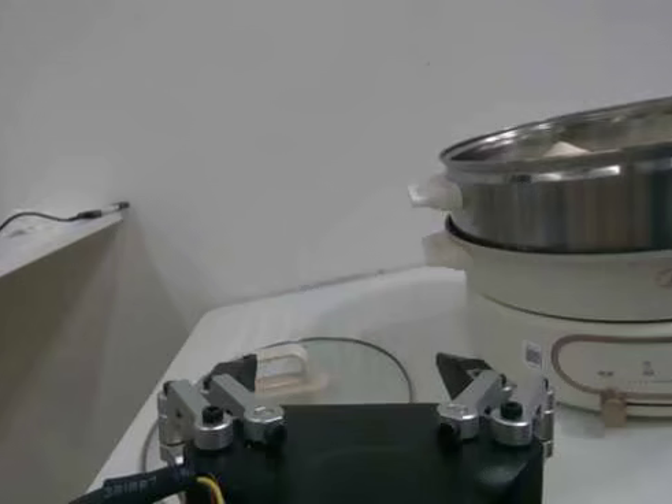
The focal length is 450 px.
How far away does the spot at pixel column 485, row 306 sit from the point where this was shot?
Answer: About 42.2 centimeters
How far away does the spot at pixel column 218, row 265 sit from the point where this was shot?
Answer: About 81.1 centimeters
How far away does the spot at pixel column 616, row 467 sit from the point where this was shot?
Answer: About 32.2 centimeters
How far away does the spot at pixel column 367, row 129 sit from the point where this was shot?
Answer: About 74.1 centimeters
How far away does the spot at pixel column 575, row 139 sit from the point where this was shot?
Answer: About 53.4 centimeters
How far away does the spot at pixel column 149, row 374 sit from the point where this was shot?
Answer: About 88.1 centimeters
